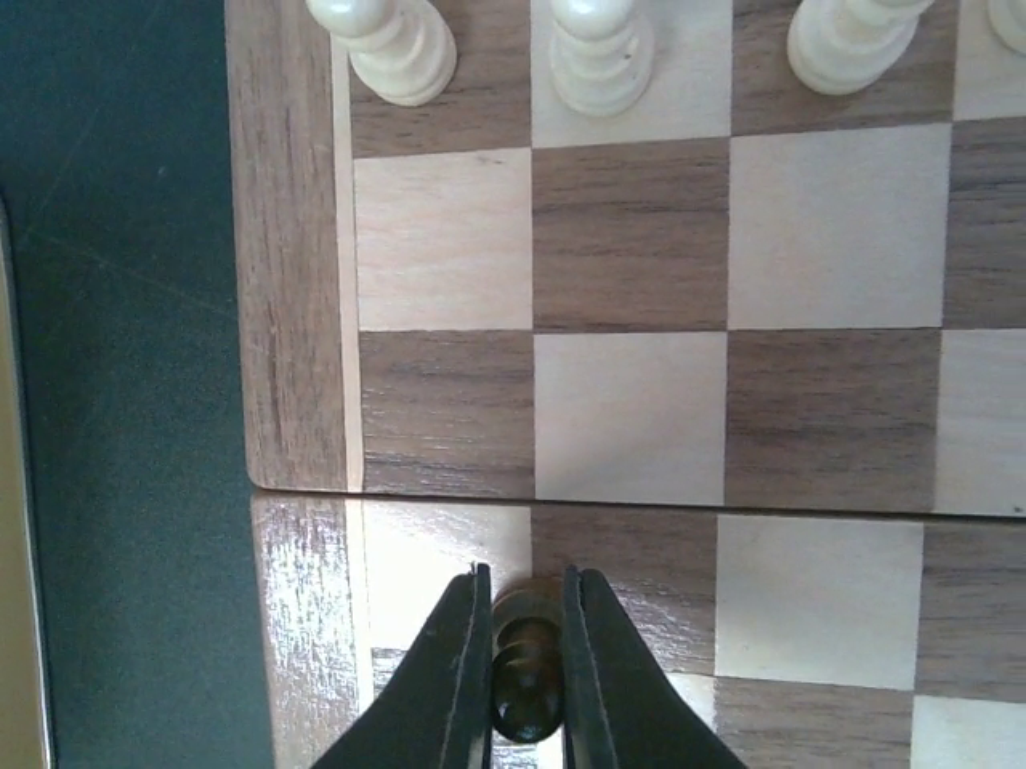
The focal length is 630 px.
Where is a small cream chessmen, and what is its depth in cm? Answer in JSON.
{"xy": [603, 40], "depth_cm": 7.7}
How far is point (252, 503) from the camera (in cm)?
11.8
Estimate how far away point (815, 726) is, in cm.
10.3
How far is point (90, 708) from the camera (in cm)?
16.3
